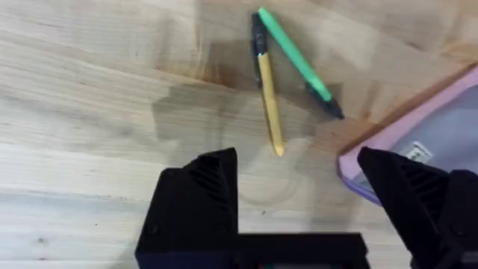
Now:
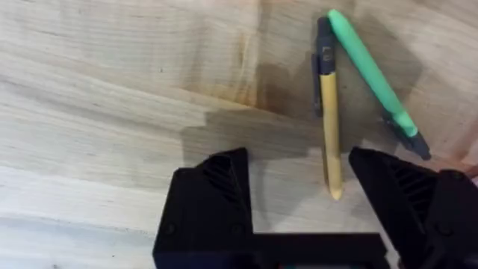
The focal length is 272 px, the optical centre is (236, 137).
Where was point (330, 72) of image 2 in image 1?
[264, 53]
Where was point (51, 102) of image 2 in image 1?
[44, 82]
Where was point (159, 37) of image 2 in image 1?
[134, 28]
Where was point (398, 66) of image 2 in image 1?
[311, 48]
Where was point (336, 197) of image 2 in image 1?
[280, 154]
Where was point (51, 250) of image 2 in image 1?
[38, 223]
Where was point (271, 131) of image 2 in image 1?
[225, 102]
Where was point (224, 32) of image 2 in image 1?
[184, 24]
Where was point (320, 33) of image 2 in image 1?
[253, 24]
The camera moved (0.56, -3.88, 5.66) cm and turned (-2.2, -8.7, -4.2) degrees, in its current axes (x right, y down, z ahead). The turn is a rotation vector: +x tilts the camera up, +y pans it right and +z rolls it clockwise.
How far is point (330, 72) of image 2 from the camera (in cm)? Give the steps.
In image 1: (264, 53)
Lens distortion: small
Without the rotation = (264, 53) rotated by (2.2, 8.7, 4.2) degrees = (314, 43)
Disparity in y = 43 - 72 = -29 px
Pixels from centre = 43 - 137 = -94 px
Depth = (focal length * move down - pixels from centre * move ahead) / disparity = (272 * (-3.88) - (-94) * 5.66) / (-29) = (-1055.36 - (-532.04)) / (-29) = -523.32 / (-29) = 18.0 cm
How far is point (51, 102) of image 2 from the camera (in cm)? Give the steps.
In image 1: (44, 82)
Lens distortion: small
Without the rotation = (44, 82) rotated by (2.2, 8.7, 4.2) degrees = (103, 65)
Disparity in x = 103 - 51 = 52 px
Pixels from centre = 103 - 236 = -133 px
Depth = (focal length * move right - pixels from centre * move ahead) / disparity = (272 * 0.56 - (-133) * 5.66) / 52 = (152.32 - (-752.78)) / 52 = 905.1 / 52 = 17.4 cm
